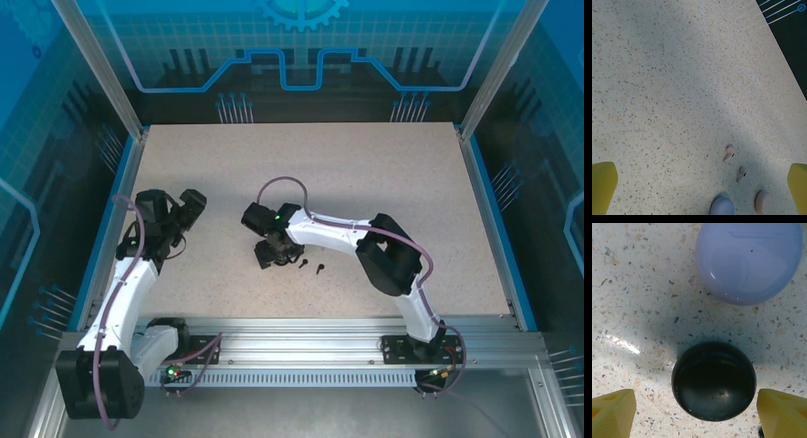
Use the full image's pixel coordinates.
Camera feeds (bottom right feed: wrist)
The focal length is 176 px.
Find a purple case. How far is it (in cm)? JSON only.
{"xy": [748, 260], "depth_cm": 7.7}
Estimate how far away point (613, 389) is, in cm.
12.2
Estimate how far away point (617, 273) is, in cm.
10.1
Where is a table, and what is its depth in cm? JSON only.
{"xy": [603, 290], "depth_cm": 10.4}
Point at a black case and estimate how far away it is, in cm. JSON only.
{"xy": [714, 380], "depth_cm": 9.4}
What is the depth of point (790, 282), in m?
0.097
